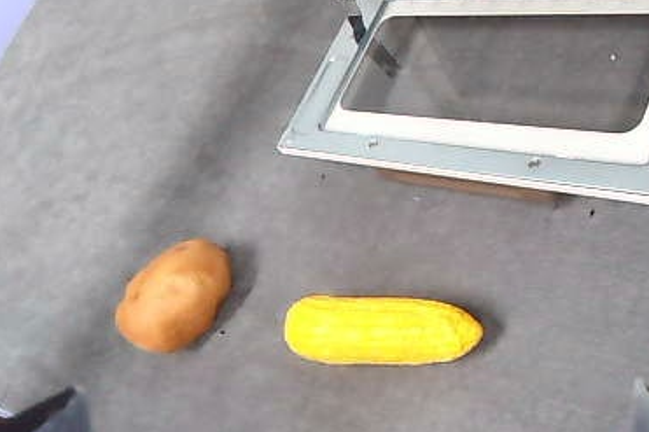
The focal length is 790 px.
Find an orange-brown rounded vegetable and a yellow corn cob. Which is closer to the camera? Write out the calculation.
Orange-brown rounded vegetable: pixel (168, 305), depth ≈ 55.4 cm
Yellow corn cob: pixel (334, 331), depth ≈ 48.5 cm
Depths: 48.5 < 55.4
Answer: yellow corn cob
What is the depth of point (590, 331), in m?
0.449
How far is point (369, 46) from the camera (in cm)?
59.1
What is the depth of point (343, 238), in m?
0.566
